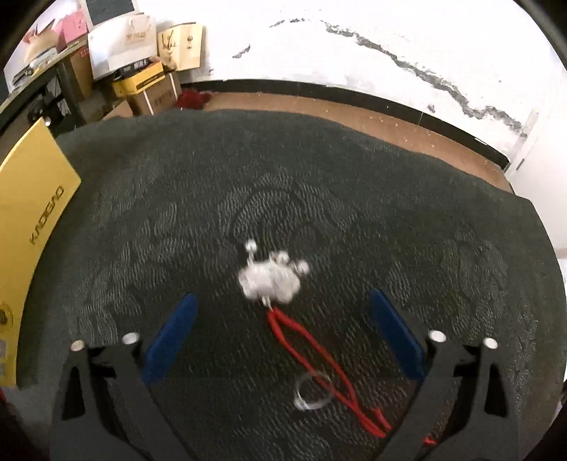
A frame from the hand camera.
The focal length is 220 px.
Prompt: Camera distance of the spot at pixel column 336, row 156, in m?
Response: About 0.176 meters

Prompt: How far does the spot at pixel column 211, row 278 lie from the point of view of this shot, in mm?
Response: About 120 millimeters

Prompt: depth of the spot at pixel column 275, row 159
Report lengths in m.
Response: About 0.174 meters

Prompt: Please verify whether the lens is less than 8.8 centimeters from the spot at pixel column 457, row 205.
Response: No

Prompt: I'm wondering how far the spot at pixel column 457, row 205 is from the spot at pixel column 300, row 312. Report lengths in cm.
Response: About 16.8 centimeters

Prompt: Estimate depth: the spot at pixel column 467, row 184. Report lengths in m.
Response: About 0.167 meters

